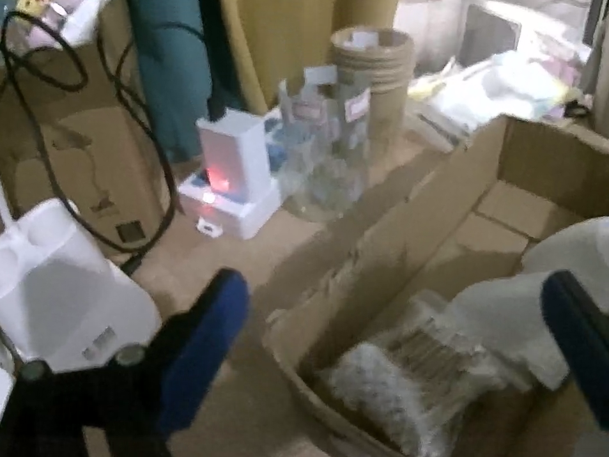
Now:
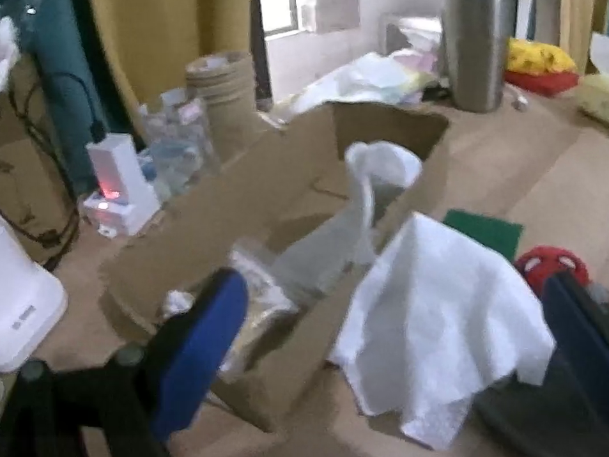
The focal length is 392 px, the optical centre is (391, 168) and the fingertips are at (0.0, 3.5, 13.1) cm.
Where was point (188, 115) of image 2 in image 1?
[356, 110]
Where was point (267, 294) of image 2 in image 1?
[480, 365]
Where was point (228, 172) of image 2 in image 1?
[416, 199]
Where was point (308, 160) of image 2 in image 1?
[479, 179]
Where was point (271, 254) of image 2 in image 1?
[442, 300]
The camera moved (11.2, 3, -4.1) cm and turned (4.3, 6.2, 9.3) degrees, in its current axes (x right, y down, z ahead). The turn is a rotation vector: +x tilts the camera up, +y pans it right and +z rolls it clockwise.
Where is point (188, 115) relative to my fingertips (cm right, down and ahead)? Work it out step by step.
In image 1: (356, 110)
Lens distortion: too large to triangulate
Depth by eye ≈ 28.6 cm
Right of the camera ≈ -16.5 cm
Down from the camera ≈ -4.3 cm
Offset = (right, down, depth) - fingertips = (-16.5, -4.3, 28.6) - (0.0, 3.5, 13.1) = (-16.5, -7.8, 15.5) cm
Between the fingers? no
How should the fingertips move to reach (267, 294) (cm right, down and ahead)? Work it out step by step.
In image 1: (480, 365)
Lens distortion: too large to triangulate
Depth by eye ≈ 20.8 cm
Right of the camera ≈ -7.1 cm
Down from the camera ≈ 7.2 cm
Offset = (right, down, depth) - fingertips = (-7.1, 7.2, 20.8) - (0.0, 3.5, 13.1) = (-7.1, 3.7, 7.7) cm
Between the fingers? no
